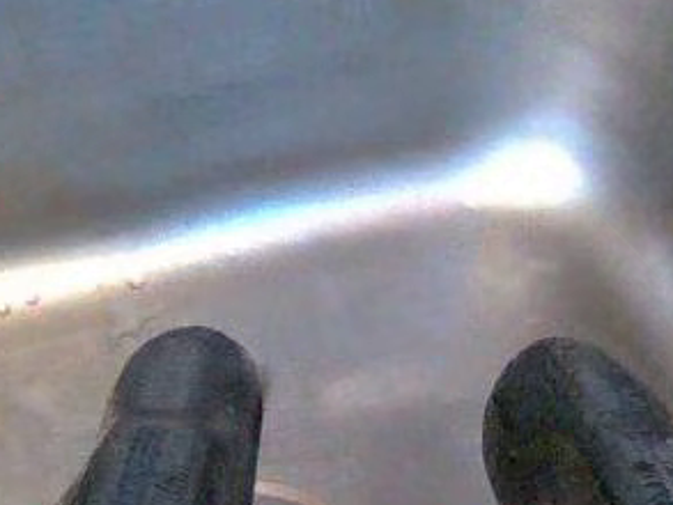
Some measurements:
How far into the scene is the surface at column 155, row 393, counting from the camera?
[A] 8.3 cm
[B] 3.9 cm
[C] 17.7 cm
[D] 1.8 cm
[A] 8.3 cm
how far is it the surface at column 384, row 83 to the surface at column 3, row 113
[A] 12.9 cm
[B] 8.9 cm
[A] 12.9 cm
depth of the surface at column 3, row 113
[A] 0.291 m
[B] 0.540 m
[A] 0.291 m
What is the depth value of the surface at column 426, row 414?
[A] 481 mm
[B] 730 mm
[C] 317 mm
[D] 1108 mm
[C] 317 mm
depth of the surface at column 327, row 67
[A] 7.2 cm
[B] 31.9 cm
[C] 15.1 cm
[B] 31.9 cm
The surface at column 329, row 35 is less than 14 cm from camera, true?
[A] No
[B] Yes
[A] No
